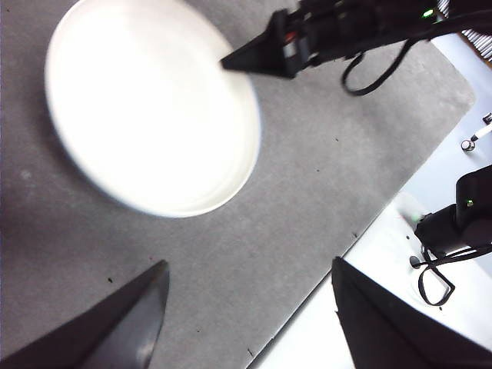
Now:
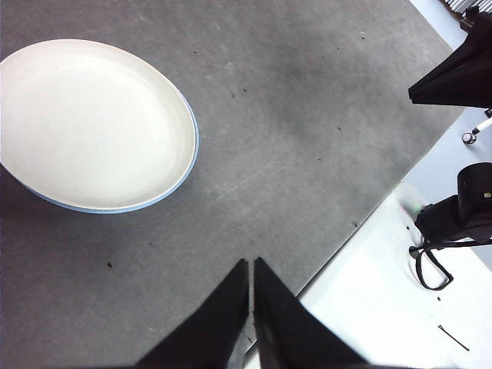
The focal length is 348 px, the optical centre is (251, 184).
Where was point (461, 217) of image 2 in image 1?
[459, 224]
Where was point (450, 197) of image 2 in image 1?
[449, 206]
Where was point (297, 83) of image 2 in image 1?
[294, 95]
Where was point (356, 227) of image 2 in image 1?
[356, 237]
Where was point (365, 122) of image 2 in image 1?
[363, 133]
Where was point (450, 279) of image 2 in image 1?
[452, 288]
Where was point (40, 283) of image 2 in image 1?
[41, 299]
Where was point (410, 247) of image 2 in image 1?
[411, 257]
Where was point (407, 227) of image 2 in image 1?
[407, 237]
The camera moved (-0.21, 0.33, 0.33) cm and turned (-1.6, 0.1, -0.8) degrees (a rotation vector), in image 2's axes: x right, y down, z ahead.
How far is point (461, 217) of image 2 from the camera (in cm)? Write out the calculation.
In image 1: (459, 224)
Lens distortion: small
Corrected for the turn = (459, 224) rotated by (1.6, -0.1, 0.8) degrees = (457, 217)
Parallax in x = 457 - 461 = -4 px, too small to triangulate
Estimated depth ≈ 46.1 cm
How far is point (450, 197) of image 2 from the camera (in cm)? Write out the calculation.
In image 1: (449, 206)
Lens distortion: small
Corrected for the turn = (449, 206) rotated by (1.6, -0.1, 0.8) degrees = (448, 199)
Parallax in x = 448 - 450 = -2 px, too small to triangulate
Estimated depth ≈ 50.2 cm
